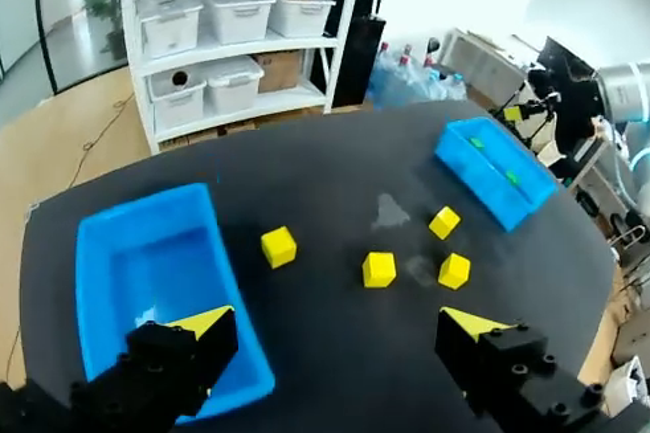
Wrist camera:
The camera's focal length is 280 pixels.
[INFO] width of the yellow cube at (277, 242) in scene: 0.036 meters
